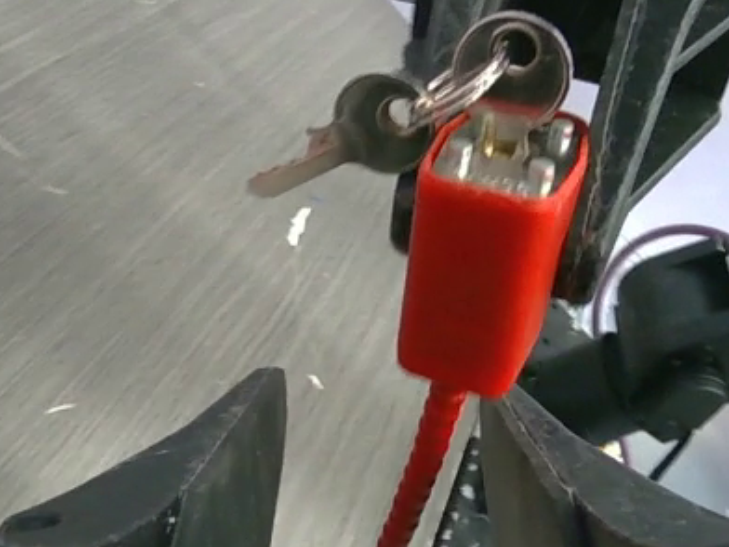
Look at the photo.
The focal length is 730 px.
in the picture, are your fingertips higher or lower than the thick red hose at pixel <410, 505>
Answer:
Higher.
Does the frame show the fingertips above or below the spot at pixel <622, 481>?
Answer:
Above.
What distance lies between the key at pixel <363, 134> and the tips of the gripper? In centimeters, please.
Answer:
Roughly 6.5 cm.
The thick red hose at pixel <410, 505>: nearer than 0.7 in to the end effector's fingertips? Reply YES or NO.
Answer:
NO
